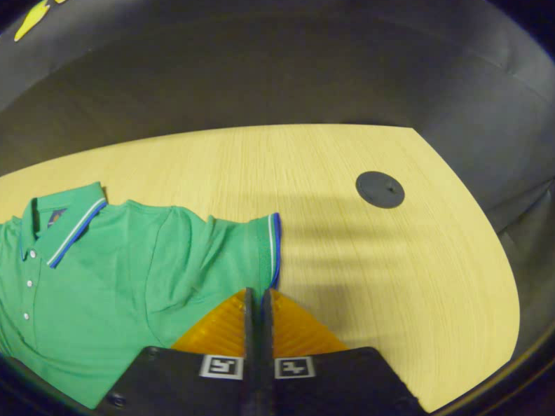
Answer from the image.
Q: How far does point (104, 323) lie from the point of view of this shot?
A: 4.4 in.
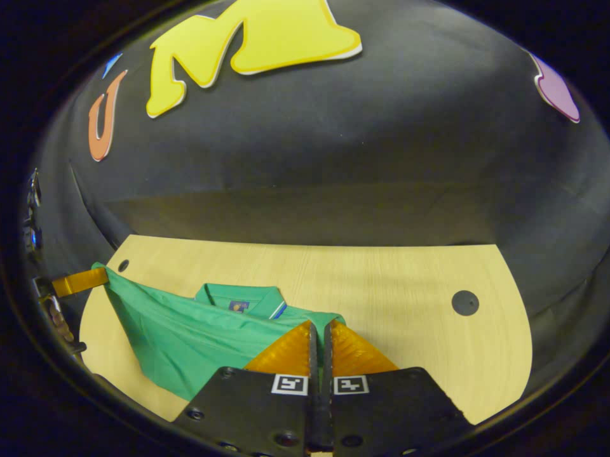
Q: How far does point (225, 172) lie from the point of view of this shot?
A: 10.6 in.
